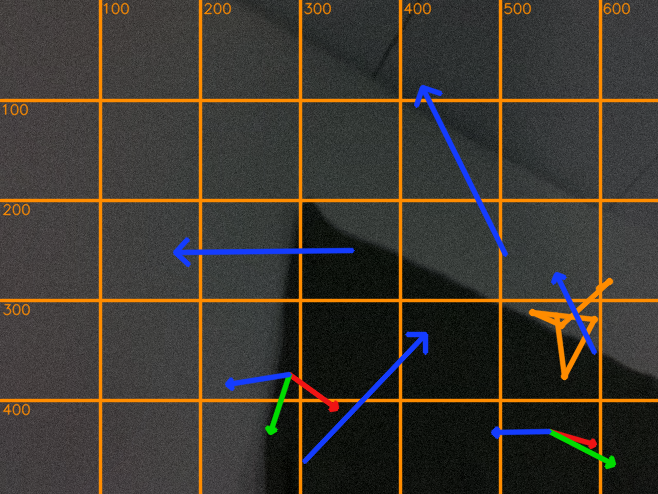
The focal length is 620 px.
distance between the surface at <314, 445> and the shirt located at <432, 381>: 0.117 m
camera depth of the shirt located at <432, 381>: 0.402 m
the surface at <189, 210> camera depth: 0.416 m
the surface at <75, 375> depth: 0.281 m
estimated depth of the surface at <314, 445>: 0.313 m
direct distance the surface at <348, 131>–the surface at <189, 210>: 0.282 m
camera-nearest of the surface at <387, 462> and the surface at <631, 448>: the surface at <387, 462>
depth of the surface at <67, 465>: 0.249 m
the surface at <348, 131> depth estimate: 0.654 m
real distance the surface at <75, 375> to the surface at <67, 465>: 0.045 m
